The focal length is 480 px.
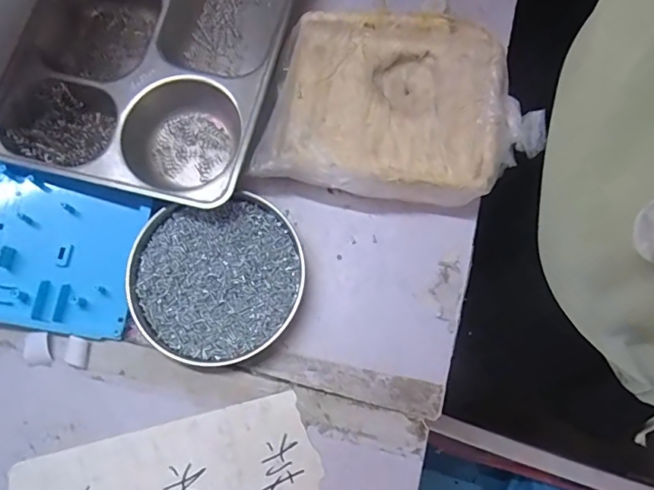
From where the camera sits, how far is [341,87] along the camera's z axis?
405mm

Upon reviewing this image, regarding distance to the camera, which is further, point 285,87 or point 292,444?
point 285,87

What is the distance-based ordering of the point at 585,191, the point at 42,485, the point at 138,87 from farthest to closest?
the point at 138,87 > the point at 42,485 > the point at 585,191

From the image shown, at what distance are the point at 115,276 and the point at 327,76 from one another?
0.793ft

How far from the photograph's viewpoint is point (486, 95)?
0.392 metres

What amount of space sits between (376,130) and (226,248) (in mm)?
156

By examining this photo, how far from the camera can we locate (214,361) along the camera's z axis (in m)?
0.360

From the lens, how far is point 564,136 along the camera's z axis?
322 mm

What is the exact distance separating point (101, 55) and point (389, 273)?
1.095 ft

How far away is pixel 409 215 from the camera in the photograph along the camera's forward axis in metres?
0.401

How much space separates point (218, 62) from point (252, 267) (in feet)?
0.640

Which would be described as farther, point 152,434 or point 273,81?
point 273,81

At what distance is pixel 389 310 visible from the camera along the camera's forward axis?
15.21 inches

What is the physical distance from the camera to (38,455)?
35.8 cm

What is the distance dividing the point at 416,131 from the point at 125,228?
0.254 m

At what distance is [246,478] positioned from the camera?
0.351 meters

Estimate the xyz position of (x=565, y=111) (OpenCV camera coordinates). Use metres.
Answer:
(0.165, -0.093, 0.332)

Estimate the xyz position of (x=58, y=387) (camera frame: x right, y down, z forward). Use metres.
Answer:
(-0.209, 0.111, 0.371)

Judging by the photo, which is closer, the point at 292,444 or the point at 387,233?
the point at 292,444

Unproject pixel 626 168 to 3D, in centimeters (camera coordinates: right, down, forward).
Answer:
(16.4, -4.2, 26.2)

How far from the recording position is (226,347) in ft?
1.196

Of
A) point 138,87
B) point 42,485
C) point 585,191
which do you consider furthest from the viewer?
point 138,87

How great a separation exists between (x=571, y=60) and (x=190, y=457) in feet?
1.310
